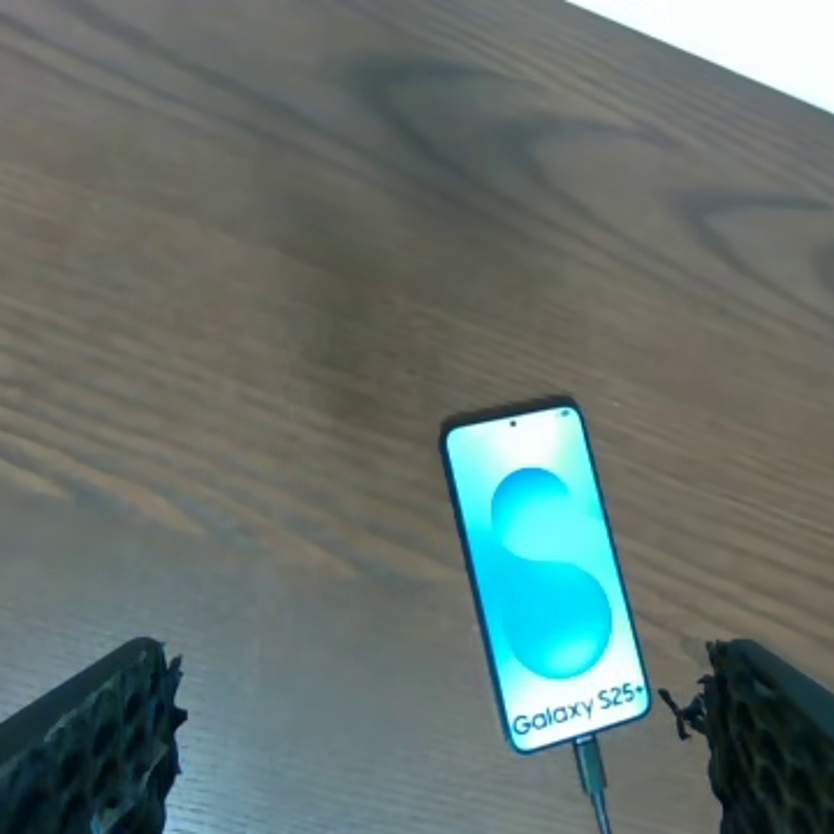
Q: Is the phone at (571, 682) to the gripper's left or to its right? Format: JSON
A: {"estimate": "right"}
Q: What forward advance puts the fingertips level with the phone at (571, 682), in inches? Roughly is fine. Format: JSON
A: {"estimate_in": 8}
